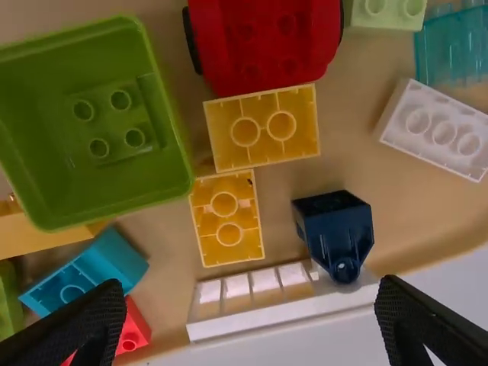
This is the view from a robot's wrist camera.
Should a planner that only sees the left half of the picture be able to grasp the green plastic tub near (92, 144)?

yes

If I drag the green block near (382, 14) straight away from the yellow block near (267, 127), which way does it move in the image, left or right?

right

Suppose the robot wants the green plastic tub near (92, 144) dead centre in its view. Should it rotate the camera right or left?

left

